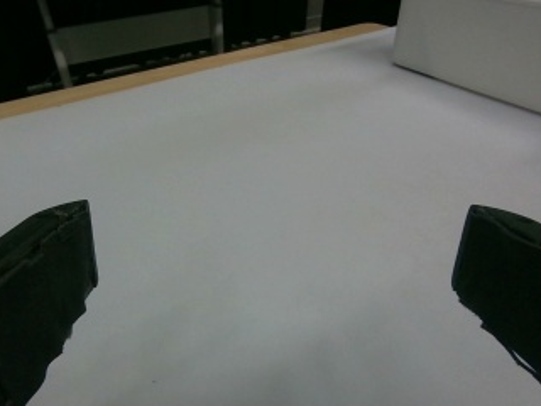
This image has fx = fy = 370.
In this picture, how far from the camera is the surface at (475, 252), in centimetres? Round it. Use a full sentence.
The camera sees the surface at (475, 252) at a depth of 8 centimetres.
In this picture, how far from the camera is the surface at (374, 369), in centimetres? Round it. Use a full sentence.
The camera sees the surface at (374, 369) at a depth of 17 centimetres.
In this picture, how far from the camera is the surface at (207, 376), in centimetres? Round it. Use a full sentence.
The camera sees the surface at (207, 376) at a depth of 16 centimetres.
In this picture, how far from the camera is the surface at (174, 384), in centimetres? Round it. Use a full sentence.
The camera sees the surface at (174, 384) at a depth of 16 centimetres.
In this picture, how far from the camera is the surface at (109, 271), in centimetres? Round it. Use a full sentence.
The camera sees the surface at (109, 271) at a depth of 20 centimetres.
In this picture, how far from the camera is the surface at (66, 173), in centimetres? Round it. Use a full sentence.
The camera sees the surface at (66, 173) at a depth of 28 centimetres.
